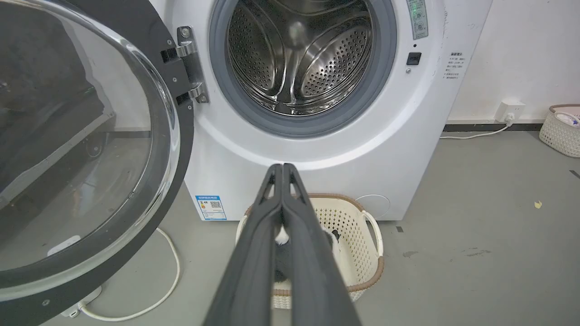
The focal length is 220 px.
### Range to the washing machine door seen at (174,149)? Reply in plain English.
That's 31.1 cm.

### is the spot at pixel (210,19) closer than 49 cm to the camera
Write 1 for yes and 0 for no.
1

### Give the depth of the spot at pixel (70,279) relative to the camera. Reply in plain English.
About 21.9 cm from the camera.

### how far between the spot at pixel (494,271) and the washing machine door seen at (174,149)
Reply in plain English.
Around 79.8 cm, point to point.

